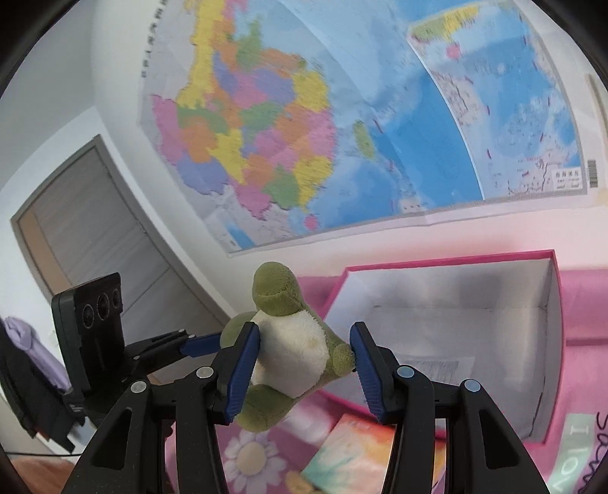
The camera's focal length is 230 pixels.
(1) Which is farther from the spot the photo was taken from, the large coloured wall map @ column 342, row 125 or the surface at column 253, row 442?
Solution: surface at column 253, row 442
(2) how far the surface at column 366, row 244 from the large coloured wall map @ column 342, row 125
Report lengths in mm.
Solution: 179
(3) farther from camera: the surface at column 306, row 246 than the surface at column 428, row 161?
Solution: yes
